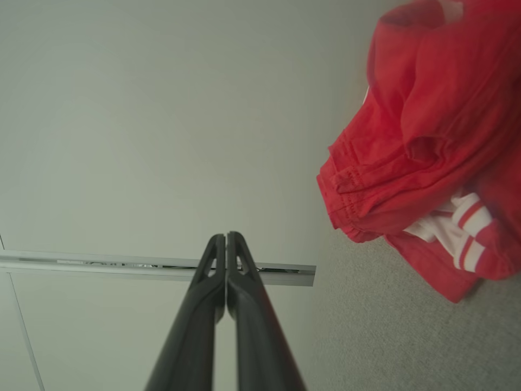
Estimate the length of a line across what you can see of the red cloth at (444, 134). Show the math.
True size ≈ 14.9 cm
Edge pixels: (427, 280), (458, 21)
Apparent size = sqrt((458 - 427)^2 + (280 - 21)^2) = 261 px
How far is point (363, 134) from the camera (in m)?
0.21
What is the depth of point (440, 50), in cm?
12.4
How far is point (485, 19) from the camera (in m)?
0.11
